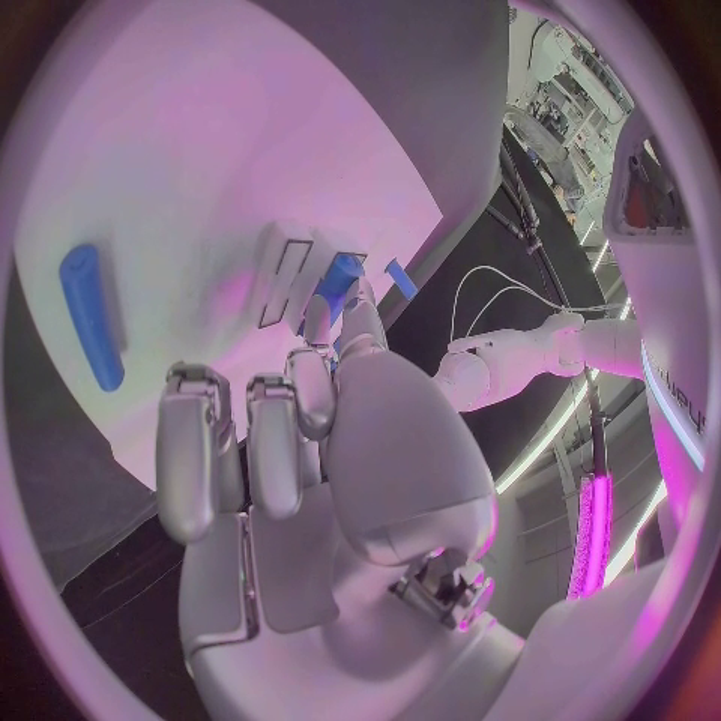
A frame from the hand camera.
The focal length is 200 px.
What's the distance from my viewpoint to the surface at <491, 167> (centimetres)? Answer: 26.6 centimetres from the camera.
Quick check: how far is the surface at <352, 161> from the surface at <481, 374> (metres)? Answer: I get 0.326 metres.
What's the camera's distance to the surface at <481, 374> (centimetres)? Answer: It's 30.7 centimetres away.
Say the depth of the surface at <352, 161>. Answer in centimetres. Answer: The depth is 9.2 centimetres.
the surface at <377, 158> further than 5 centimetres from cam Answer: Yes.
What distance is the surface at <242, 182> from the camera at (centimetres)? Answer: Approximately 6.1 centimetres.
